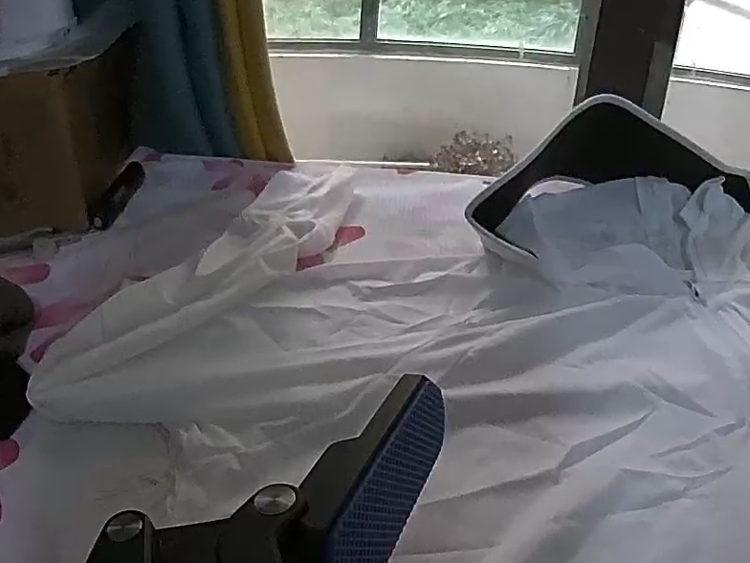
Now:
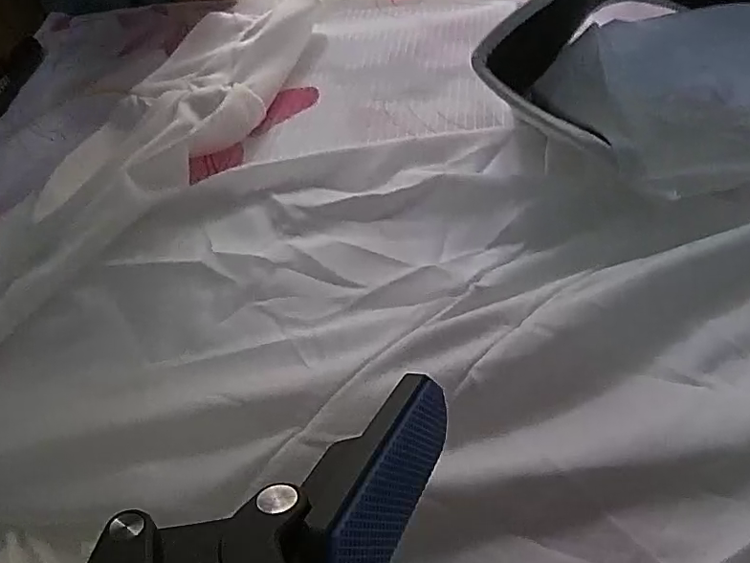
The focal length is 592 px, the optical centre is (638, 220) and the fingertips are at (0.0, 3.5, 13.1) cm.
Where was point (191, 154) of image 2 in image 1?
[298, 254]
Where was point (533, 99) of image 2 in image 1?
[497, 235]
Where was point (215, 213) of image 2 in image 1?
[314, 287]
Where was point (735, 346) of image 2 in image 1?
[602, 354]
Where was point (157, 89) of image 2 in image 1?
[262, 215]
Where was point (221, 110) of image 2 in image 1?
[313, 232]
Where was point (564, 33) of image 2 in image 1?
[514, 200]
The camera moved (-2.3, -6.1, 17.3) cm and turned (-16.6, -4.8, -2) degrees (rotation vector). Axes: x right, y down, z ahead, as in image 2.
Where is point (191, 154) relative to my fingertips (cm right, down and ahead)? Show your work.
Match in image 1: (298, 254)
Lens distortion: too large to triangulate
Depth by eye ≈ 18.6 cm
Right of the camera ≈ -18.0 cm
Down from the camera ≈ -2.6 cm
From the fingertips = (right, down, depth) - fingertips = (-18.0, -2.6, 18.6) - (0.0, 3.5, 13.1) = (-18.0, -6.1, 5.5) cm
Between the fingers? no
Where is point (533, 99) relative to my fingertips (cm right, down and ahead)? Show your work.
Match in image 1: (497, 235)
Lens distortion: too large to triangulate
Depth by eye ≈ 20.5 cm
Right of the camera = (x - centre x) * depth / focal length = (533 - 638) * 20.5 / 592 = -3.6 cm
Down from the camera = (y - centre y) * depth / focal length = (99 - 220) * 20.5 / 592 = -4.2 cm
From the fingertips = (right, down, depth) - fingertips = (-3.6, -4.2, 20.5) - (0.0, 3.5, 13.1) = (-3.6, -7.7, 7.4) cm
Between the fingers? no
